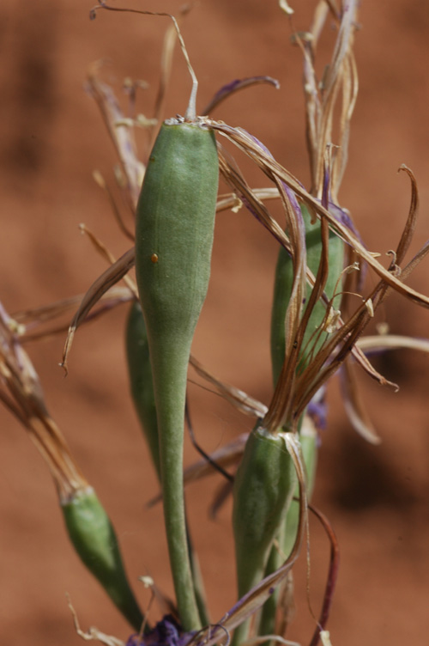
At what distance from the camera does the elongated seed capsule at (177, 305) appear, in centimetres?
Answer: 13.0
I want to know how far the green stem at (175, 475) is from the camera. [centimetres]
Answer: 14.1
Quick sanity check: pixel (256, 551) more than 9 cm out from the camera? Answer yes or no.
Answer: Yes.
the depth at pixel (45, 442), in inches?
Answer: 6.7
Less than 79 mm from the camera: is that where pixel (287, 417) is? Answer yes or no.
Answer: No.
